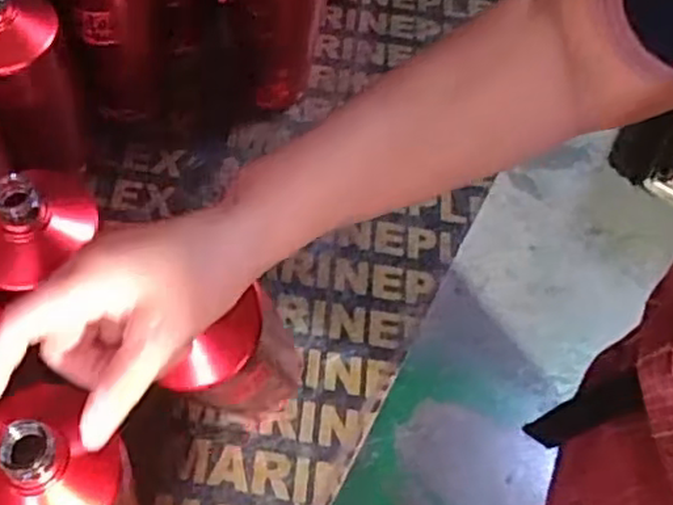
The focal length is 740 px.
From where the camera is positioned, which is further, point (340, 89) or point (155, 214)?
point (340, 89)

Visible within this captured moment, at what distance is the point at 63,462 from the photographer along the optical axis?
0.351 metres

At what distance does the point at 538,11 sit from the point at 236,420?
0.356 m

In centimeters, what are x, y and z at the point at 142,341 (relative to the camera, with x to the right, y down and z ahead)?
(-8.7, 4.0, 32.6)

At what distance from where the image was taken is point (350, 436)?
0.574 meters

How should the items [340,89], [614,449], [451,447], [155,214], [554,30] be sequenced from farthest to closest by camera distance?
1. [451,447]
2. [340,89]
3. [155,214]
4. [614,449]
5. [554,30]

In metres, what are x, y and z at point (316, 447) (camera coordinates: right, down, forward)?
(-0.017, 0.145, 0.566)

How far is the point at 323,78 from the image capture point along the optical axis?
2.388ft

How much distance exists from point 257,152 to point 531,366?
96.4 centimetres

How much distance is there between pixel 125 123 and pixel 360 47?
0.835 feet

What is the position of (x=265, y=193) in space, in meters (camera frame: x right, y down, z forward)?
(-0.035, -0.029, 0.359)

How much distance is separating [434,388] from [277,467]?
926 millimetres

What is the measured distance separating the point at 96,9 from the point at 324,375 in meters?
0.334

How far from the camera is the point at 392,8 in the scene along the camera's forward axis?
0.788 metres

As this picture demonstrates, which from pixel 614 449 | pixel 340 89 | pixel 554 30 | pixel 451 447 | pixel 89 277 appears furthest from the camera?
pixel 451 447

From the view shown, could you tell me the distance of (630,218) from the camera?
5.434 ft

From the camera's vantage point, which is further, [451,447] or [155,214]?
[451,447]

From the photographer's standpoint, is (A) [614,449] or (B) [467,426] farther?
(B) [467,426]

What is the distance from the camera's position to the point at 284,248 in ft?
1.198

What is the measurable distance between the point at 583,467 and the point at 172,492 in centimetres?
29.5

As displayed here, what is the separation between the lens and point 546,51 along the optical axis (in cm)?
37.2

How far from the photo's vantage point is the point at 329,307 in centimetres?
62.2

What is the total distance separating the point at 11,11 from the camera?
468 mm
